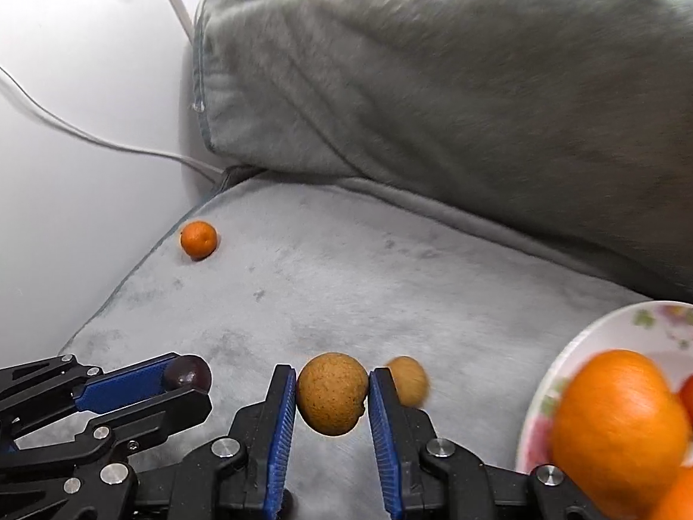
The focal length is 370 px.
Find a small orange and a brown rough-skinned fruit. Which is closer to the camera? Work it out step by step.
Small orange: at (198, 237), depth: about 33.8 cm
Brown rough-skinned fruit: at (333, 380), depth: about 11.2 cm
Depths: 11.2 < 33.8
Answer: brown rough-skinned fruit
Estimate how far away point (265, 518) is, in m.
0.063
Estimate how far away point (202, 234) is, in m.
0.340
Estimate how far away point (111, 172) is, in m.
0.334
